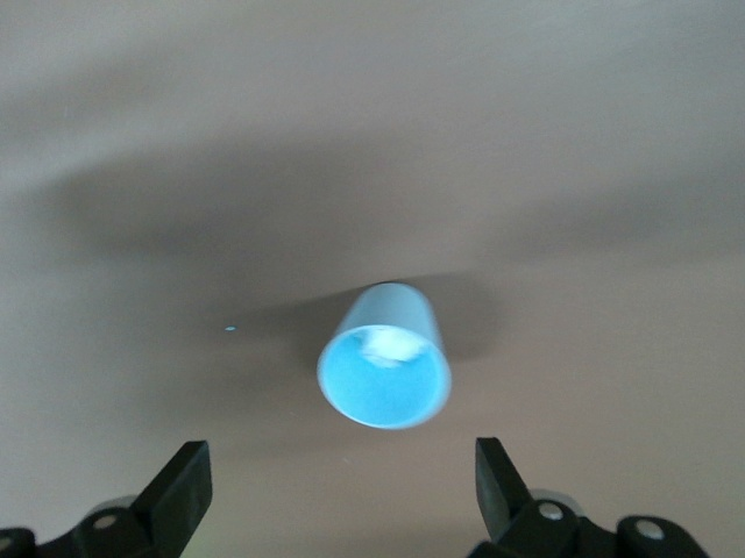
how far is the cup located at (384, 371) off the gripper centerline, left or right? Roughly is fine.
2 centimeters right.

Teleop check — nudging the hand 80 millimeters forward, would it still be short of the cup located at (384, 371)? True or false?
True.

